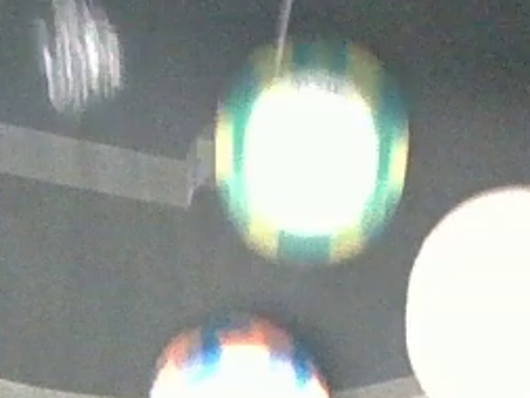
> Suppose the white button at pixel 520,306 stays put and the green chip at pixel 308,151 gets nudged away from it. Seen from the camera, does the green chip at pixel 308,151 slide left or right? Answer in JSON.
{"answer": "left"}
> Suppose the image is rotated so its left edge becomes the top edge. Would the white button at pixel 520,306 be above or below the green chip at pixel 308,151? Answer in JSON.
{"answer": "below"}
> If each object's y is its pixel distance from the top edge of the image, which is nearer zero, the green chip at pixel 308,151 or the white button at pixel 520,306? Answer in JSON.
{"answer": "the green chip"}
